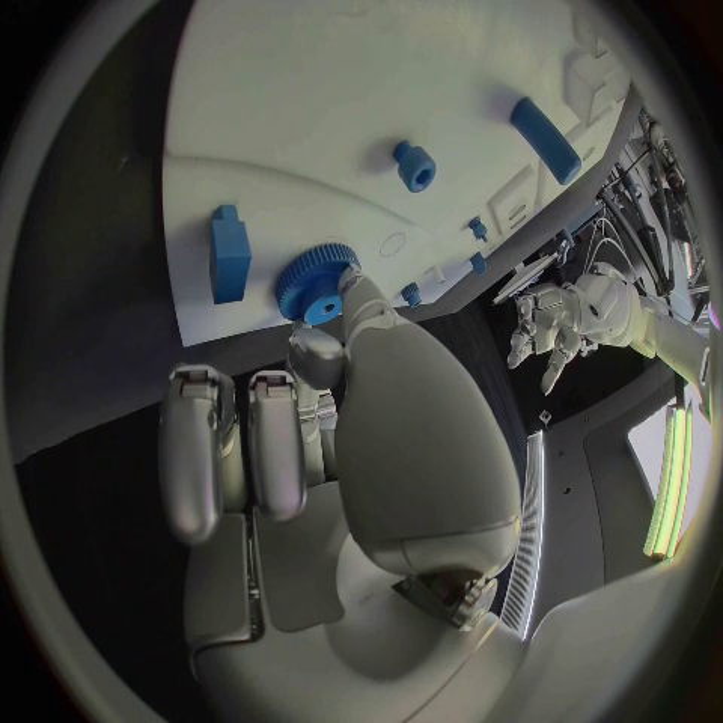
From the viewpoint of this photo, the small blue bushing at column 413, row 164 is 2.4 inches away.
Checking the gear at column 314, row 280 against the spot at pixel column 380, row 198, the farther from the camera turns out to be the gear at column 314, row 280.
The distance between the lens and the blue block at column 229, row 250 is 2.3 inches.
